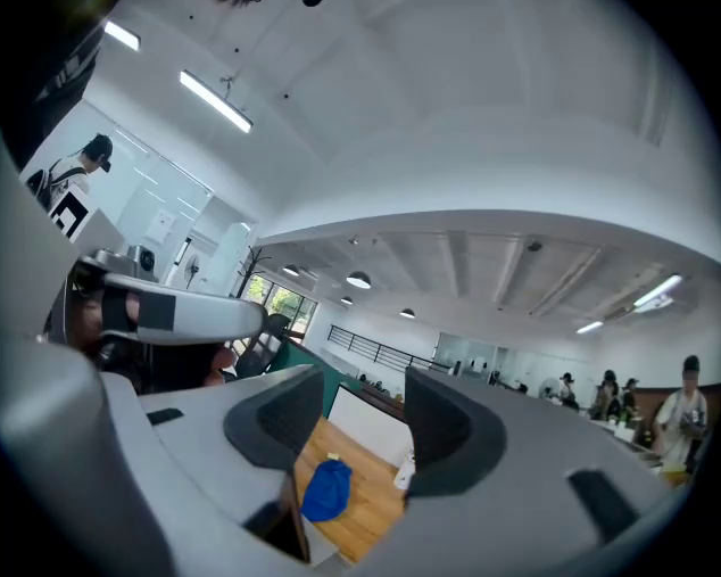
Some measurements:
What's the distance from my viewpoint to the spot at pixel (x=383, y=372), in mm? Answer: I'd estimate 6657 mm.
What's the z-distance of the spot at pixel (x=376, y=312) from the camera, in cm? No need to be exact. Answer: 761 cm from the camera.
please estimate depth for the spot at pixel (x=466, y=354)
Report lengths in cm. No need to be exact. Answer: It's roughly 557 cm from the lens.
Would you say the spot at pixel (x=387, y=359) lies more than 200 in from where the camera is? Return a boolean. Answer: True
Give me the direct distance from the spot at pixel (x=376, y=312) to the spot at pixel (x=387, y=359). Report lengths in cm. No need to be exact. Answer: I'd say 208 cm.
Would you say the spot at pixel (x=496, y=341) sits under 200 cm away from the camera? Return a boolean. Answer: False
